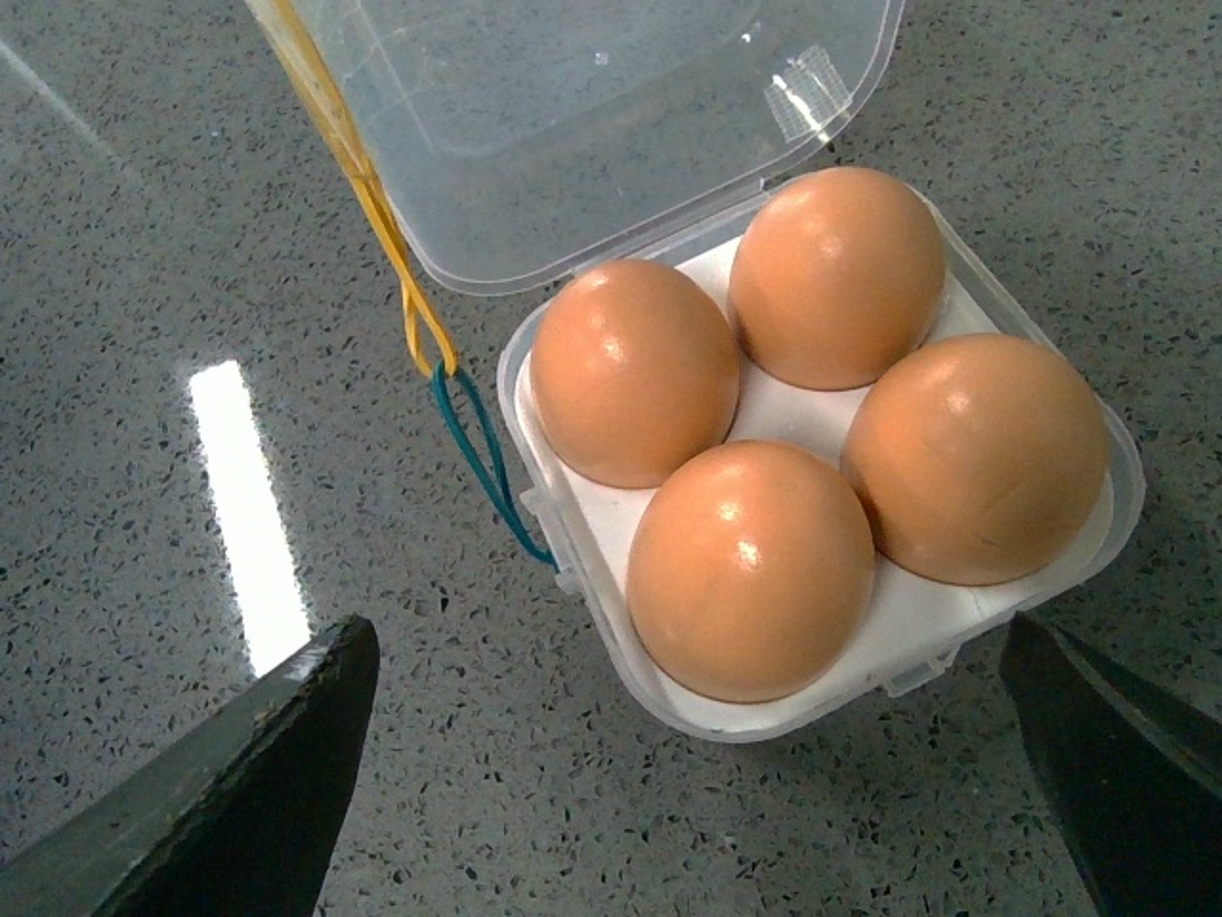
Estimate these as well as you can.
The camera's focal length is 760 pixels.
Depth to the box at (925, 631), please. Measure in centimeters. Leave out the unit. 13.4
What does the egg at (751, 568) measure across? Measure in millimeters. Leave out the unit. 42
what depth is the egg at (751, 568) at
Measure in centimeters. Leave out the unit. 11.8
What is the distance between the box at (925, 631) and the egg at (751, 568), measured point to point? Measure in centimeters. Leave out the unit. 4.0
